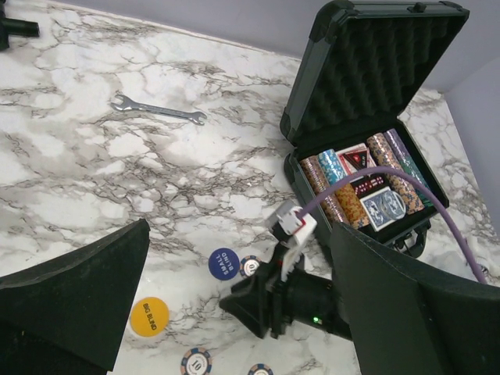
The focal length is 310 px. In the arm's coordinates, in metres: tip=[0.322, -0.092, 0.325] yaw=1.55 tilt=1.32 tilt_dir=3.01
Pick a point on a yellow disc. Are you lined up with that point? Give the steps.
Yellow disc: at (150, 312)
Going straight down, the gripper lands at: (159, 293)
Error right in the image: about -0.010 m
Error up in the image: about -0.023 m
Image right, in the arm's axes = (cos(yaw), sin(yaw)) = (cos(1.55), sin(1.55)) = (0.021, 1.000)
Image up, in the arm's axes = (-sin(yaw), cos(yaw)) = (-1.000, 0.021)
Move = error right * image right + error up * image up = -0.010 * (0.021, 1.000) + (-0.023) * (-1.000, 0.021) = (0.023, -0.010) m
Goal = tip + move = (0.322, -0.092) + (0.023, -0.010) = (0.345, -0.102) m
Distance to move = sqrt(0.023^2 + (-0.010)^2) = 0.025 m
Lined up (within 0.02 m)? 0.025 >= 0.02, so no
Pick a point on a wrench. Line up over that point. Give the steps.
Wrench: at (127, 105)
Going straight down, the gripper lands at: (159, 293)
Error right in the image: about -0.085 m
Error up in the image: about 0.282 m
Image right, in the arm's axes = (cos(yaw), sin(yaw)) = (cos(1.55), sin(1.55)) = (0.021, 1.000)
Image up, in the arm's axes = (-sin(yaw), cos(yaw)) = (-1.000, 0.021)
Move = error right * image right + error up * image up = -0.085 * (0.021, 1.000) + 0.282 * (-1.000, 0.021) = (-0.284, -0.079) m
Goal = tip + move = (0.322, -0.092) + (-0.284, -0.079) = (0.038, -0.171) m
Distance to move = sqrt((-0.284)^2 + (-0.079)^2) = 0.295 m
Lined up to begin with (within 0.02 m)? 0.295 >= 0.02, so no
